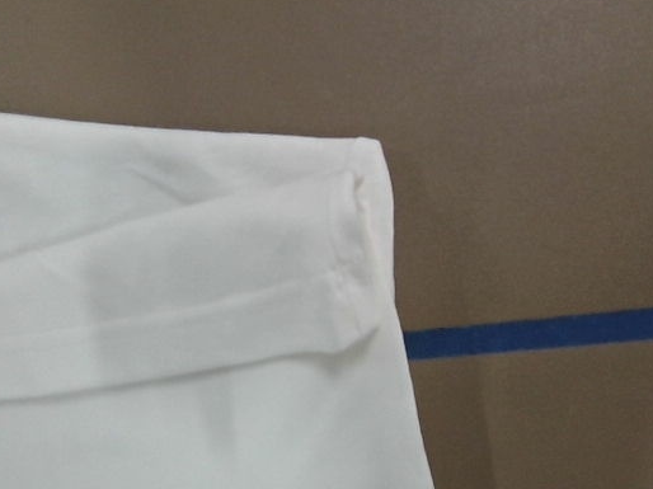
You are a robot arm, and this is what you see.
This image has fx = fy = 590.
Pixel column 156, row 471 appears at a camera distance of 205 millimetres.
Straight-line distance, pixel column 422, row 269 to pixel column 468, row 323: 23 millimetres.
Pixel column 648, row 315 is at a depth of 177 millimetres.
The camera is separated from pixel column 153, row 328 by 209 millimetres.
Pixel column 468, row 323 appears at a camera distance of 189 millimetres.
